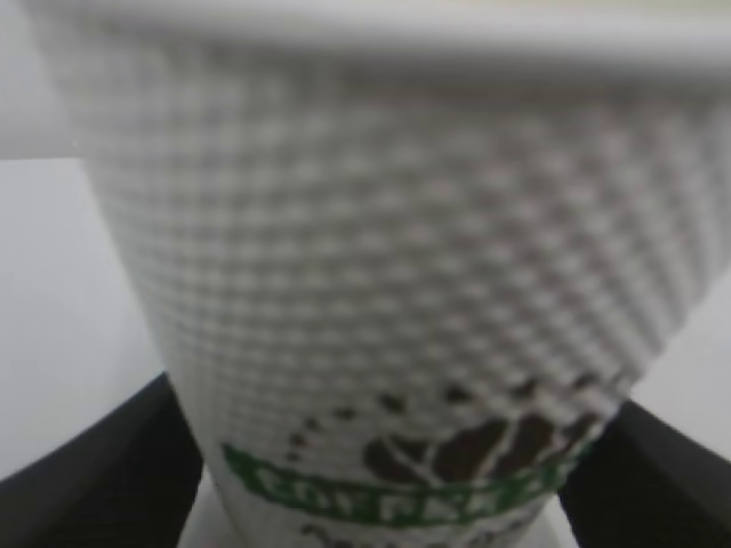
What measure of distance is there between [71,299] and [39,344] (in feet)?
0.063

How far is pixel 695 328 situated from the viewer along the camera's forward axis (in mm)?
179

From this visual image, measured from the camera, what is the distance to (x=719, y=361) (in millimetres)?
167

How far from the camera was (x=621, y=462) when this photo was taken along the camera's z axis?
0.081 metres

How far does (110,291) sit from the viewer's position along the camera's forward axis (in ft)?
0.575

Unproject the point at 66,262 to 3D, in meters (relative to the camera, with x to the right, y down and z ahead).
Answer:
(-0.098, 0.002, 0.186)

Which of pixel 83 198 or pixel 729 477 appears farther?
pixel 83 198

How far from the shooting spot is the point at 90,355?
154 millimetres

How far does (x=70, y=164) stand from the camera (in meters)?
0.237

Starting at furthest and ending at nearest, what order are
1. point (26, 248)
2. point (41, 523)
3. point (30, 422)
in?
point (26, 248), point (30, 422), point (41, 523)

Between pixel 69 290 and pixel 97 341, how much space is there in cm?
2.7

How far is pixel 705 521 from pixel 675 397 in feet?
0.331

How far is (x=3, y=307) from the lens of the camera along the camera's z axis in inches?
6.56

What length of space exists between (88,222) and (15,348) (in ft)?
0.207

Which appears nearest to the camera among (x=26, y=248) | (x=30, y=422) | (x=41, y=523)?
(x=41, y=523)

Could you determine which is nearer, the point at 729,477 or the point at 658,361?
the point at 729,477

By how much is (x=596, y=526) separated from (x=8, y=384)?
13.9 cm

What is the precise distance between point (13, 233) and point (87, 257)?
0.032 meters

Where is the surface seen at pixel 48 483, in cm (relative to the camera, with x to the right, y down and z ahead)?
(-4.0, 2.9, 7.1)

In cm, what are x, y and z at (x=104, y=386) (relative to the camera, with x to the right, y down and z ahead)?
(-6.7, 3.4, 14.6)

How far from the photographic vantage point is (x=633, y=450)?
0.079m

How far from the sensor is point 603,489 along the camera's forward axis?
8.5 cm
